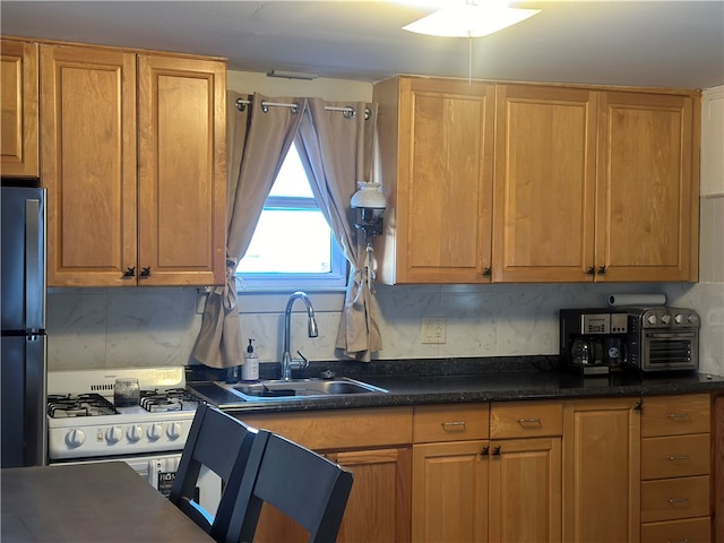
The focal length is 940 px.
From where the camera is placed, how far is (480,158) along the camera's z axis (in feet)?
13.2

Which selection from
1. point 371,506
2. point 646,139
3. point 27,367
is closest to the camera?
point 27,367

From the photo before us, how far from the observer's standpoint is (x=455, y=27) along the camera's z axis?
2799mm

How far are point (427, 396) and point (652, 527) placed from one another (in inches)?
48.9

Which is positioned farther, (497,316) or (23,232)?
(497,316)

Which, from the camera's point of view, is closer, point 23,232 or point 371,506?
point 23,232

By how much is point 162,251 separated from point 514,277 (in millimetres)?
1525

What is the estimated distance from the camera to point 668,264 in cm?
437

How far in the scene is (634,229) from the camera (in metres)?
4.29

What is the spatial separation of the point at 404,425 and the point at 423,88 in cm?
139

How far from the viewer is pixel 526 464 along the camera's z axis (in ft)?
12.7

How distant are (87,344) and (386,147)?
1482 mm

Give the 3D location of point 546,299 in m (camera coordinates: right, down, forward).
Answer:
(0.89, 0.13, 4.54)

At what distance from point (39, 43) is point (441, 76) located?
1.61 meters

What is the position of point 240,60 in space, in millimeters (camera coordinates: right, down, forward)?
(-481, -835, 3719)

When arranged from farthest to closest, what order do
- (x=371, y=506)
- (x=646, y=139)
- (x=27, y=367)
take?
(x=646, y=139) > (x=371, y=506) > (x=27, y=367)

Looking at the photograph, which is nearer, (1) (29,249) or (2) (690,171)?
(1) (29,249)

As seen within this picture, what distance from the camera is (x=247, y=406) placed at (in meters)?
3.40

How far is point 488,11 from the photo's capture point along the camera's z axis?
2.67 metres

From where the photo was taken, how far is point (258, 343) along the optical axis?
4055mm

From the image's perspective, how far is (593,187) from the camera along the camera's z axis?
4211 millimetres

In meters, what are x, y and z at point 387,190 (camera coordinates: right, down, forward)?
(0.11, -0.35, 4.02)

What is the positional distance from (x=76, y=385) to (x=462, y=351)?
1746 millimetres
